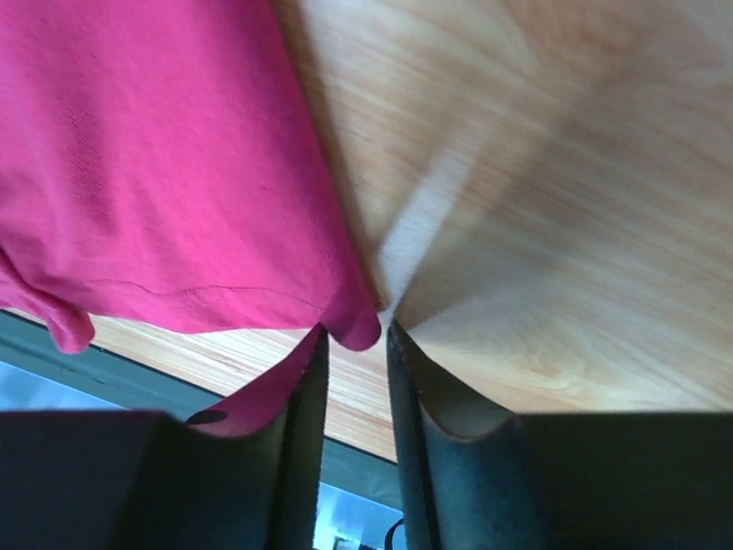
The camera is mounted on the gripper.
please estimate depth for the point at x=227, y=78
[A] 68.6 cm
[B] 33.2 cm
[C] 16.1 cm
[D] 7.8 cm
D
I'm trying to figure out how much farther back the point at x=132, y=385 is than the point at x=556, y=193. Any idea?
[A] 21.7 cm
[B] 14.9 cm
A
Tell me the distance from the camera to the point at x=379, y=464.
[A] 29.4 cm
[B] 17.1 cm
[C] 50.6 cm
A
